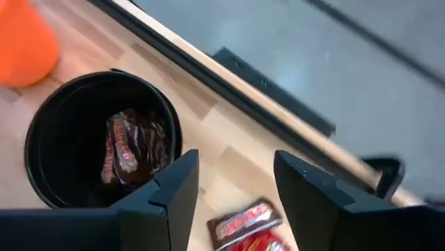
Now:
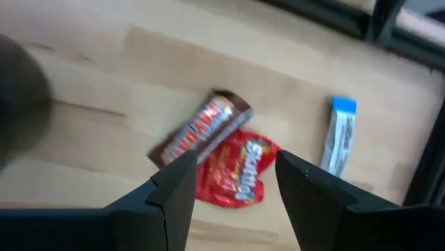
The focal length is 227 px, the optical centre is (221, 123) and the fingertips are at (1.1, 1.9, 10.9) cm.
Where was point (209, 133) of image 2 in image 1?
[250, 224]
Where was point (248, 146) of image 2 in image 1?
[273, 245]
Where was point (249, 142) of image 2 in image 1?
[275, 243]
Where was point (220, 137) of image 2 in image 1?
[256, 229]
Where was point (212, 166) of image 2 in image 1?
[244, 248]
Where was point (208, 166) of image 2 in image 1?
[242, 248]
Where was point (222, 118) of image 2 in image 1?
[262, 217]
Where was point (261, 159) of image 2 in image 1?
out of view
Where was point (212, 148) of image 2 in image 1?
[249, 235]
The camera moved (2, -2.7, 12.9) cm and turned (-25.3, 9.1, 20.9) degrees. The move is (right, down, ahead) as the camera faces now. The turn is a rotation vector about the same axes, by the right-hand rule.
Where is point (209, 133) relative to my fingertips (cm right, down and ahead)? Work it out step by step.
In image 1: (250, 224)
Lens distortion: small
Without the rotation = (250, 224) rotated by (25.3, -9.1, -20.9) degrees = (227, 110)
Disparity in y = 110 - 133 = -23 px
Pixels from centre = 110 - 123 = -13 px
Depth = (focal length × move down - pixels from centre × move ahead) / disparity = (227 × (-2.7) - (-13) × 12.9) / (-23) = (-612.9 - (-167.7)) / (-23) = -445.2 / (-23) = 19.4 cm
Right of the camera = (x - centre x) × depth / focal length = (209 - 221) × 19.4 / 227 = -1.0 cm
Down from the camera = (y - centre y) × depth / focal length = (133 - 123) × 19.4 / 227 = 0.9 cm
Offset = (right, down, depth) - fingertips = (-1.0, 0.9, 19.4) - (1.1, 1.9, 10.9) = (-2.1, -1.0, 8.5) cm
If I closed now, would that point be between the fingertips? no
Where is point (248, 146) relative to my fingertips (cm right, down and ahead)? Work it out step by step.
In image 1: (273, 245)
Lens distortion: small
Without the rotation = (273, 245) rotated by (25.3, -9.1, -20.9) degrees = (251, 119)
Disparity in y = 119 - 146 = -27 px
Pixels from centre = 119 - 123 = -4 px
Depth = (focal length × move down - pixels from centre × move ahead) / disparity = (227 × (-2.7) - (-4) × 12.9) / (-27) = (-612.9 - (-51.6)) / (-27) = -561.3 / (-27) = 20.8 cm
Right of the camera = (x - centre x) × depth / focal length = (248 - 221) × 20.8 / 227 = 2.5 cm
Down from the camera = (y - centre y) × depth / focal length = (146 - 123) × 20.8 / 227 = 2.1 cm
Offset = (right, down, depth) - fingertips = (2.5, 2.1, 20.8) - (1.1, 1.9, 10.9) = (1.4, 0.2, 9.9) cm
If I closed now, would that point be between the fingertips? no
